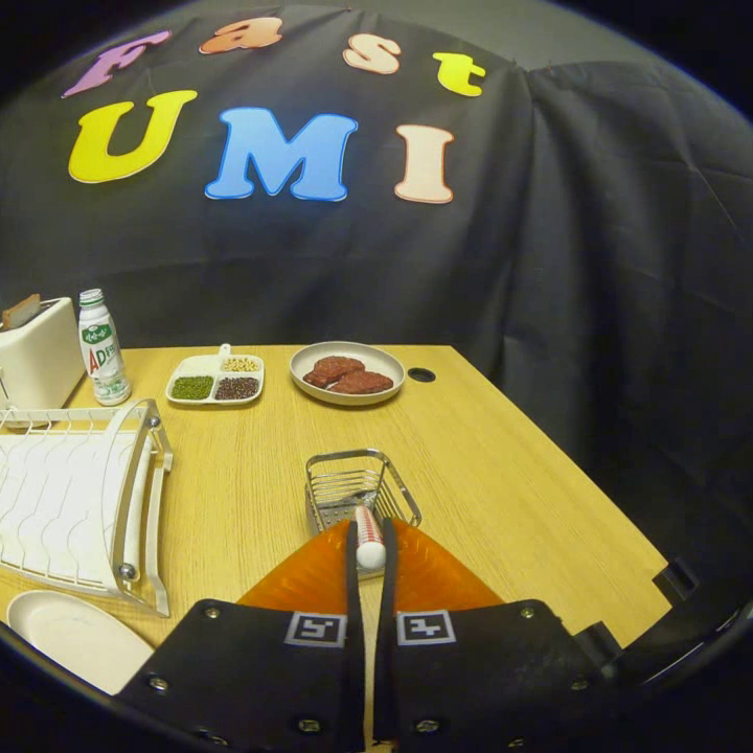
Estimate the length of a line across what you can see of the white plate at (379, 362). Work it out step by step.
Physical size ≈ 18.6 cm
Edges: (291, 373), (404, 373)
Size in the image = 404 - 291 = 113 px
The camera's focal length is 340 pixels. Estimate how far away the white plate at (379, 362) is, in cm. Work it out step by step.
Depth = focal length × physical size / size in the image = 340 × 18.6 / 113 = 56.0 cm
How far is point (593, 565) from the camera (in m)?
0.248
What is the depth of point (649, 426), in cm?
62.2
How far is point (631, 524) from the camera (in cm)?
29.0
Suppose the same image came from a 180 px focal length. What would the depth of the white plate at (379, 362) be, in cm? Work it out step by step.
Depth = focal length × physical size / size in the image = 180 × 18.6 / 113 = 29.6 cm
